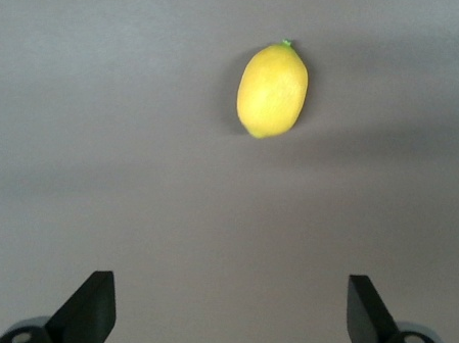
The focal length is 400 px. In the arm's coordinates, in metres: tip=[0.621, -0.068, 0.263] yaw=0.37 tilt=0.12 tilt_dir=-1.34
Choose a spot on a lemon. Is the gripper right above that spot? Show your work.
Lemon: pixel (272, 89)
Spot straight below the gripper: (251, 151)
Gap right in the picture ≈ 0.022 m
Gap up in the picture ≈ 0.069 m
Picture right, in the arm's axes = (cos(yaw), sin(yaw)) = (cos(0.37), sin(0.37)) = (0.932, 0.362)
Picture up, in the arm's axes = (-sin(yaw), cos(yaw)) = (-0.362, 0.932)
Move = gap right · picture right + gap up · picture up = 0.022 · (0.932, 0.362) + 0.069 · (-0.362, 0.932) = (-0.004, 0.072) m
Goal = tip + move = (0.621, -0.068) + (-0.004, 0.072) = (0.617, 0.004) m
Length of the move = √((-0.004)² + 0.072²) = 0.072 m
Lined up (within 0.02 m)? 0.072 ≥ 0.02, so no
